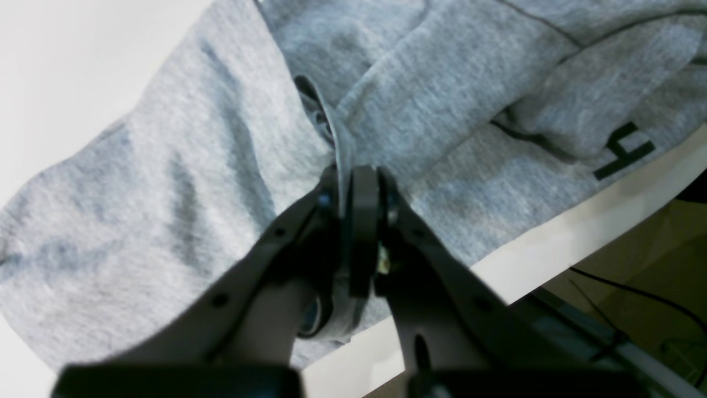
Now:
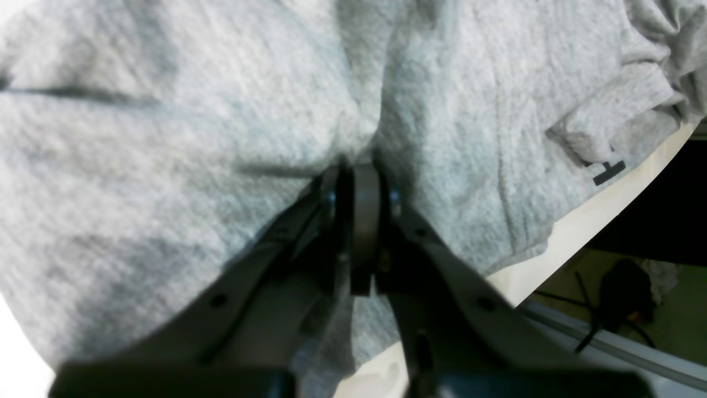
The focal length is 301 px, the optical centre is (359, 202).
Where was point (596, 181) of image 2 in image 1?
[599, 175]
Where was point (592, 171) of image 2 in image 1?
[593, 164]
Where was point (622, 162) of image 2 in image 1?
[649, 144]
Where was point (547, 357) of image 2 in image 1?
on the gripper
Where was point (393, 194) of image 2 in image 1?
on the gripper
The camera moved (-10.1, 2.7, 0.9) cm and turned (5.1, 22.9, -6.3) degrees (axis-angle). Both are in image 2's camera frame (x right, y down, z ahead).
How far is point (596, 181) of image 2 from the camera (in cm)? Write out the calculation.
Match in image 1: (599, 175)
Lens distortion: small
With the camera's turn undone = (599, 175) rotated by (-5.1, -22.9, 6.3) degrees = (443, 220)
Disparity in x = 443 - 596 = -153 px
Pixels from centre = 443 - 359 = 84 px
Depth = (focal length × move right - pixels from centre × move ahead) / disparity = (301 × (-10.1) - 84 × 0.9) / (-153) = (-3040.1 - 75.6) / (-153) = -3115.7 / (-153) = 20.4 cm
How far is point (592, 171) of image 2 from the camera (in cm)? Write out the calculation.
Match in image 1: (593, 164)
Lens distortion: small
With the camera's turn undone = (593, 164) rotated by (-5.1, -22.9, 6.3) degrees = (440, 211)
Disparity in x = 440 - 592 = -152 px
Pixels from centre = 440 - 359 = 81 px
Depth = (focal length × move right - pixels from centre × move ahead) / disparity = (301 × (-10.1) - 81 × 0.9) / (-152) = (-3040.1 - 72.9) / (-152) = -3113 / (-152) = 20.5 cm
